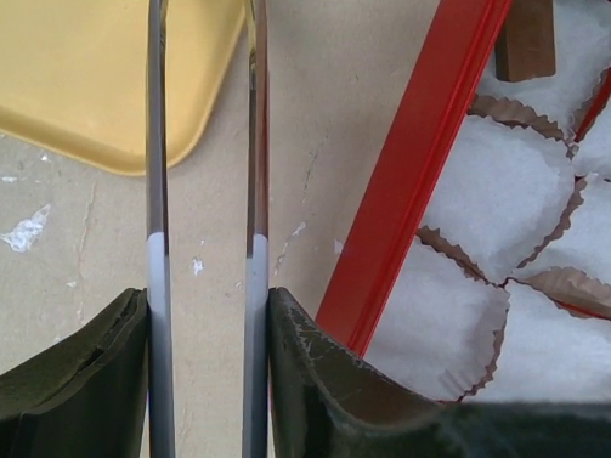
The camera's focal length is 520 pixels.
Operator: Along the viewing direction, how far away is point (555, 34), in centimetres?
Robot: The camera is 24.8 cm from point (555, 34).
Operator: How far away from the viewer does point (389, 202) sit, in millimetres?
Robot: Close to 229 mm.
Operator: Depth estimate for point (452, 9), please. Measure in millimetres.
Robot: Looks like 229 mm.
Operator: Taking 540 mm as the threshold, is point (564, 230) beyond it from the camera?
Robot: no
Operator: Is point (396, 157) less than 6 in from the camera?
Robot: no
